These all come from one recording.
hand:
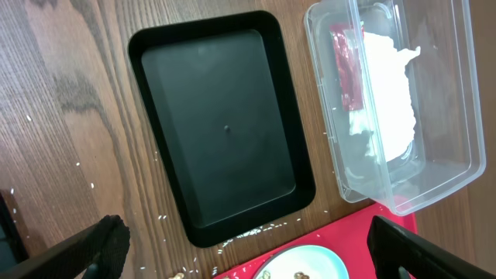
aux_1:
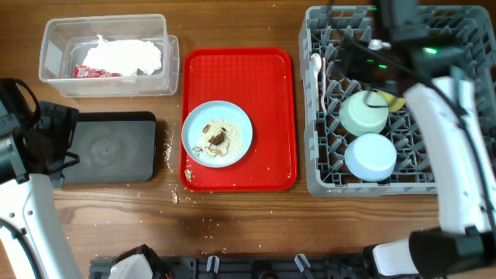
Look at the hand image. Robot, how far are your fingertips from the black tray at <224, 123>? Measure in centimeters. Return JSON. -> {"result_cm": 26.3}
